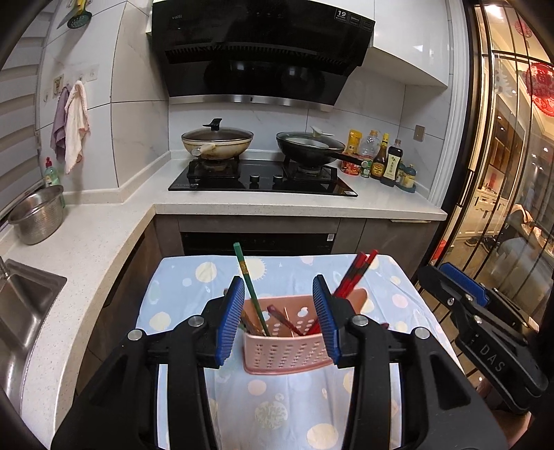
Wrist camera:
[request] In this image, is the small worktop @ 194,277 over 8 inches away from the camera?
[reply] Yes
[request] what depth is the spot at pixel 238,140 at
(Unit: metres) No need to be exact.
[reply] Around 0.79 metres.
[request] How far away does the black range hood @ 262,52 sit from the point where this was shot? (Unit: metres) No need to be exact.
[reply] Depth: 0.68 metres.
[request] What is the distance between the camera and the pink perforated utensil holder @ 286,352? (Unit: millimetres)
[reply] It's roughly 251 millimetres from the lens.
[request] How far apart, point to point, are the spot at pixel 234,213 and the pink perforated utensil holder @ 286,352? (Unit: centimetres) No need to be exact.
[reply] 51 centimetres or so.
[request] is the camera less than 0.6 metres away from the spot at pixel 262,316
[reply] Yes
